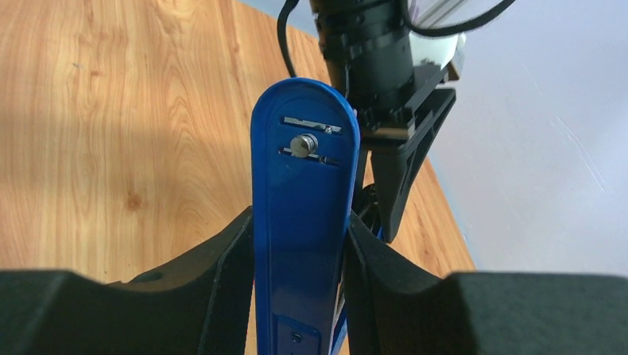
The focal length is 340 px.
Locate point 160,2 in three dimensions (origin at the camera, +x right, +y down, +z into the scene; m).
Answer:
(-0.189, -0.216, 0.415)

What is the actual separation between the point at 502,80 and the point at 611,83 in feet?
0.531

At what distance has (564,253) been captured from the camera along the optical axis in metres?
0.552

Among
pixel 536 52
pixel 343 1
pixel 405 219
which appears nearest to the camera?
pixel 343 1

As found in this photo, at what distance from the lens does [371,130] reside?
0.665ft

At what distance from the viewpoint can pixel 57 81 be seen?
290 millimetres

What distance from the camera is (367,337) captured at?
77mm

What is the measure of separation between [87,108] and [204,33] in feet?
0.660

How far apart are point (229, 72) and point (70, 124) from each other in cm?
20.5

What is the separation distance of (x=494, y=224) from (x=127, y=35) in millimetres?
645

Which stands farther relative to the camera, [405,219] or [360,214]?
[405,219]

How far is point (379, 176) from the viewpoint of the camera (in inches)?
8.55

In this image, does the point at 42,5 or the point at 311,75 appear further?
the point at 311,75

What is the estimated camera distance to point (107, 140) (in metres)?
0.296

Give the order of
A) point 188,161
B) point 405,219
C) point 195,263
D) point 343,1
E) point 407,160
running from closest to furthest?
point 195,263, point 343,1, point 407,160, point 188,161, point 405,219

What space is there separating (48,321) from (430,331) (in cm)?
4.5

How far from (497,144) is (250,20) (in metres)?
0.495

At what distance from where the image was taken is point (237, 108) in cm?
41.9

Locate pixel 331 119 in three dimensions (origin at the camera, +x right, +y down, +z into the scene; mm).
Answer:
(5, -17, 101)

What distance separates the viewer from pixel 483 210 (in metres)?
0.648

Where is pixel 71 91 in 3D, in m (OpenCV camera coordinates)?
(-0.211, -0.075, 0.294)

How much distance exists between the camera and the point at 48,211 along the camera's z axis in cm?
24.5

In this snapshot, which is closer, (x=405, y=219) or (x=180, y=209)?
(x=180, y=209)
